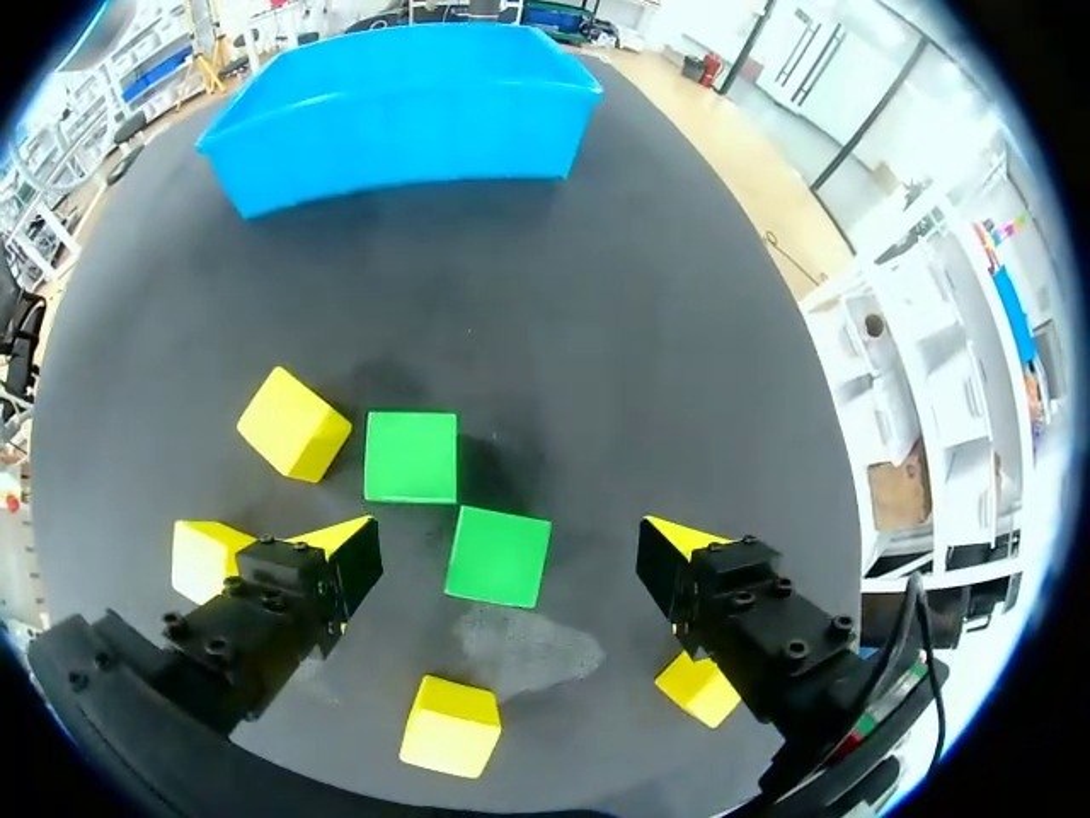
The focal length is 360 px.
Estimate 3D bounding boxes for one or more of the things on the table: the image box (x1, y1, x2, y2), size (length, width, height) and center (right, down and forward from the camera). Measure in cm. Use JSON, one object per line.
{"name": "yellow cube", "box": [237, 366, 351, 482], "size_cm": [3.5, 3.0, 2.9], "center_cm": [-9.2, 0.9, 11.4]}

